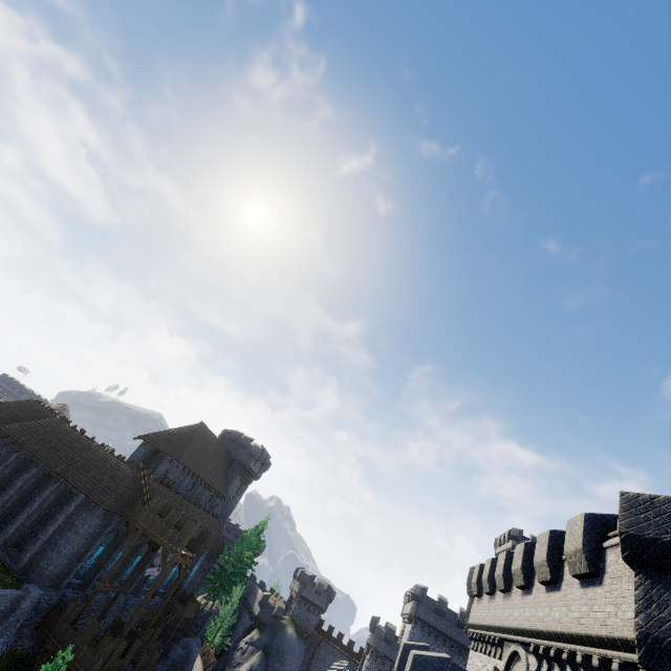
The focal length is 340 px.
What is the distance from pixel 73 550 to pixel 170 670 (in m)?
23.2

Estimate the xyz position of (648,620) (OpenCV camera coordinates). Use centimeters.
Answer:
(735, 668, 788)

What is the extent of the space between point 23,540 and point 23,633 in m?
6.14

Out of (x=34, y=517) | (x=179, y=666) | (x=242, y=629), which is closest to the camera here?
(x=34, y=517)

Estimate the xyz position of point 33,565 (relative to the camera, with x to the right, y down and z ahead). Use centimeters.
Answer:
(-2248, 1711, 2494)

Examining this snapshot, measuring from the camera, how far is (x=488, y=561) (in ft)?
69.6

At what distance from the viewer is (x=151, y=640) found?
31828mm

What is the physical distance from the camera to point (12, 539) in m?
26.0

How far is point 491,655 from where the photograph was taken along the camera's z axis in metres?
17.5

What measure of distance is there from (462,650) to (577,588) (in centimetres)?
4704

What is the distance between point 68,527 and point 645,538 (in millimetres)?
35392

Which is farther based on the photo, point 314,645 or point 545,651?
point 314,645

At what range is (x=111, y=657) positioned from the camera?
2289 centimetres

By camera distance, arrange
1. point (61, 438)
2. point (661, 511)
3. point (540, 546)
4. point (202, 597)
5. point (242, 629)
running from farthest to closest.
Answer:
point (242, 629), point (202, 597), point (61, 438), point (540, 546), point (661, 511)

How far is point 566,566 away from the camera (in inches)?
496

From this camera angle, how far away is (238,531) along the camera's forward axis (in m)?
71.6

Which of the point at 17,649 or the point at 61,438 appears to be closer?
the point at 17,649

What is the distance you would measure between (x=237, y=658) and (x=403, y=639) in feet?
82.4

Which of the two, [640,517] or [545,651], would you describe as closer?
[640,517]

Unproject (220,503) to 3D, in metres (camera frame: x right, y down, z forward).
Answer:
(-16.96, 24.86, 49.56)

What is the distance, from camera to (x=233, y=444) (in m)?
54.3

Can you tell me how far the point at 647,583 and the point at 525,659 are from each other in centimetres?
916

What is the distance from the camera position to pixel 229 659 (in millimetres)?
50750
